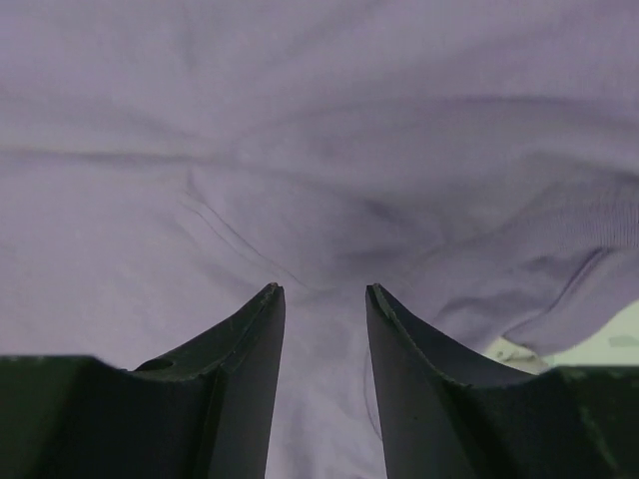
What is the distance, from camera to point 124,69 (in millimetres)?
180

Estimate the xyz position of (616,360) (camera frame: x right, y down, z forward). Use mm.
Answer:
(134, 53, 180)

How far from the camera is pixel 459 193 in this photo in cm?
16.7

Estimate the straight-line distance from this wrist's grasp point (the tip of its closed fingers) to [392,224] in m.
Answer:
0.05

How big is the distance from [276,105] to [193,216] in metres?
0.07

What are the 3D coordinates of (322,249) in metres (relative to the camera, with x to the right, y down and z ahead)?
(-0.002, 0.002, 0.191)

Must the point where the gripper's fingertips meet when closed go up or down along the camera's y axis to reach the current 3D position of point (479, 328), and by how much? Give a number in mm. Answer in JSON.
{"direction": "down", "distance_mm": 22}

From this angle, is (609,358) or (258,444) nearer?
(258,444)

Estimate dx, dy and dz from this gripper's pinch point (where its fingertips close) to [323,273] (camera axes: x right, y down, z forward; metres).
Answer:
(0.000, -0.004, 0.046)

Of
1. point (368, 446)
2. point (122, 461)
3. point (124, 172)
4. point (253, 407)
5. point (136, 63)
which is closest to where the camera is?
point (122, 461)

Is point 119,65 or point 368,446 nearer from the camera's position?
point 119,65

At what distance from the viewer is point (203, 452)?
62 mm

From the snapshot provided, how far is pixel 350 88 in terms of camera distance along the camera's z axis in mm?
161

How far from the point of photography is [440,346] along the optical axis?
0.09m

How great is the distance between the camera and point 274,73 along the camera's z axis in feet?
0.55

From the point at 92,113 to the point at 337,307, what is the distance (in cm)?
15.5

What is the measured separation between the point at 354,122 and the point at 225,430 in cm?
13.3

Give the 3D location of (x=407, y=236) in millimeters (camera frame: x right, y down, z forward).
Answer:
(37, -4, 179)

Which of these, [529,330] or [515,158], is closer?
[515,158]

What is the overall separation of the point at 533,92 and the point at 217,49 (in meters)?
0.13

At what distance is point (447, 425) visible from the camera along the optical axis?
53 millimetres

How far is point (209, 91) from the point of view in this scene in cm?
17.5

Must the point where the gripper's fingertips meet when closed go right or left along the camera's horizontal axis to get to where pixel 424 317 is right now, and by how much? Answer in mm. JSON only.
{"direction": "right", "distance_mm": 49}

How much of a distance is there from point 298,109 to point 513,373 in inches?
5.36

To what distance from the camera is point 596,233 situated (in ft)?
0.53

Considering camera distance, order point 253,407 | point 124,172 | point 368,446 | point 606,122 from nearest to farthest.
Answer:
point 253,407
point 606,122
point 124,172
point 368,446

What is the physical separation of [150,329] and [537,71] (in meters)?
0.24
